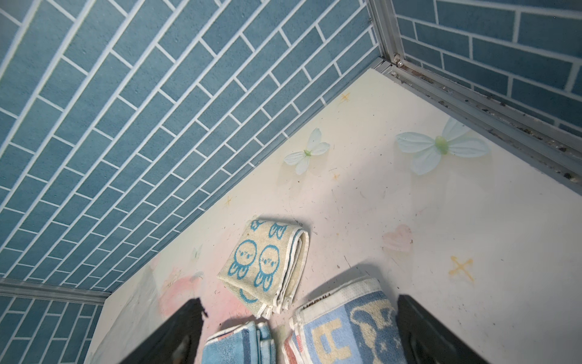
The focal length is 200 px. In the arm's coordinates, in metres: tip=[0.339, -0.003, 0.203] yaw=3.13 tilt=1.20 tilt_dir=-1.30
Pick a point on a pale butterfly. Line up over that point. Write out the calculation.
Pale butterfly: at (429, 148)
Spot straight below the gripper: (390, 332)
Gap right in the image ≈ 0.103 m
Gap up in the image ≈ 0.209 m
Image right, in the arm's axes = (cos(yaw), sin(yaw)) = (cos(3.13), sin(3.13)) = (-1.000, 0.012)
Image up, in the arm's axes = (-sin(yaw), cos(yaw)) = (-0.012, -1.000)
Move = gap right × image right + gap up × image up = 0.103 × (-1.000, 0.012) + 0.209 × (-0.012, -1.000) = (-0.106, -0.208) m
Goal = tip + move = (0.339, -0.003) + (-0.106, -0.208) = (0.233, -0.211) m
Distance to move = √((-0.106)² + (-0.208)²) = 0.233 m
Lined up to begin with (within 0.02 m)? 0.233 ≥ 0.02, so no
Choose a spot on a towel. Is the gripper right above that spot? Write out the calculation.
Towel: at (261, 272)
Spot straight below the gripper: (390, 332)
Gap right in the image ≈ -0.191 m
Gap up in the image ≈ 0.088 m
Image right, in the arm's axes = (cos(yaw), sin(yaw)) = (cos(3.13), sin(3.13)) = (-1.000, 0.012)
Image up, in the arm's axes = (-sin(yaw), cos(yaw)) = (-0.012, -1.000)
Move = gap right × image right + gap up × image up = -0.191 × (-1.000, 0.012) + 0.088 × (-0.012, -1.000) = (0.190, -0.090) m
Goal = tip + move = (0.339, -0.003) + (0.190, -0.090) = (0.529, -0.093) m
Distance to move = √(0.190² + (-0.090)²) = 0.210 m
Lined up (within 0.02 m)? 0.210 ≥ 0.02, so no
